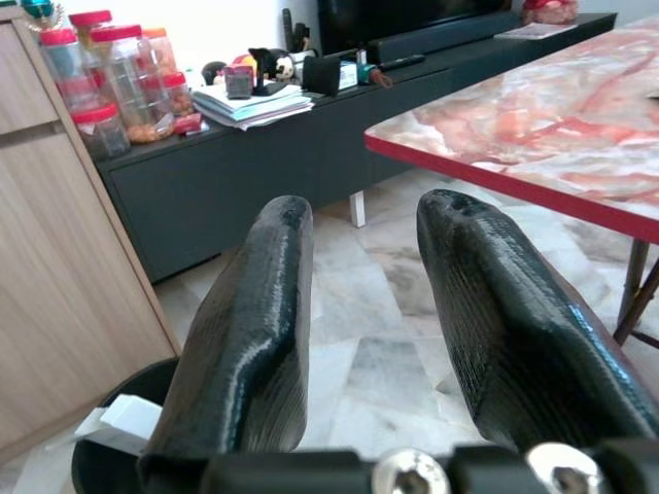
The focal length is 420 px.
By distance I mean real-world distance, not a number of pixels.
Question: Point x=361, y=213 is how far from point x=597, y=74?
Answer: 103.2 centimeters

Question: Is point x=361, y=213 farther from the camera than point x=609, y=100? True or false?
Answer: true

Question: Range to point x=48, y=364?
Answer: 89.2 centimeters

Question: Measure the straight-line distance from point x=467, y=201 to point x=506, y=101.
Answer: 47.9 centimeters

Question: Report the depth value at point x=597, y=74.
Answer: 55.2 centimeters

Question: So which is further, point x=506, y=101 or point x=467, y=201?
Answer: point x=506, y=101

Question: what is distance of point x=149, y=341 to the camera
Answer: 100.5 centimeters

